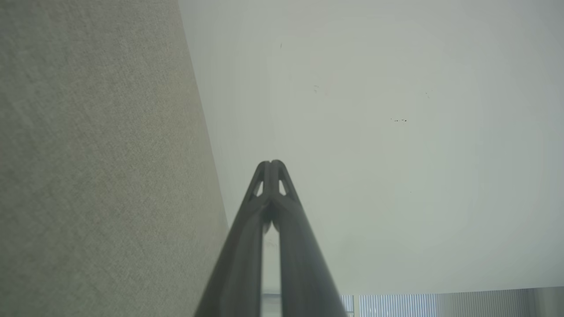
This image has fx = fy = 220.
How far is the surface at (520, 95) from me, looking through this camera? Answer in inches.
approx. 22.6 in
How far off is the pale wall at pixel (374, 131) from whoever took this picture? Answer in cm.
approx. 65.0 cm
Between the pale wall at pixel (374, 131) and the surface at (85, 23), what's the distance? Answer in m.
approx. 0.658 m
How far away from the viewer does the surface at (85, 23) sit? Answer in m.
approx. 0.146 m
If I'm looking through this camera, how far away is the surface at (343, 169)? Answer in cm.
approx. 73.2 cm
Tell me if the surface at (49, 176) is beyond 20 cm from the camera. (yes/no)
no
